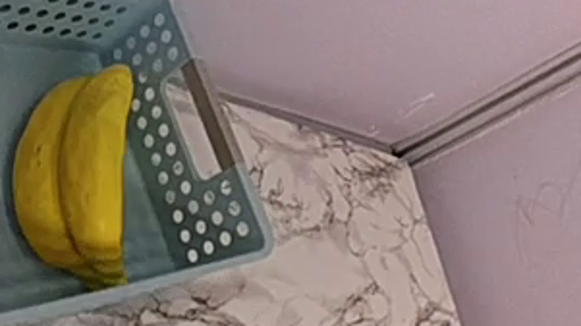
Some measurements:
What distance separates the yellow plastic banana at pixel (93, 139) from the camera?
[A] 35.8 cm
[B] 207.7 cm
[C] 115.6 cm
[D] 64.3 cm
A

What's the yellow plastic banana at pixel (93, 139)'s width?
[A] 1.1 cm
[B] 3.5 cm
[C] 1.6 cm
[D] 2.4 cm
B

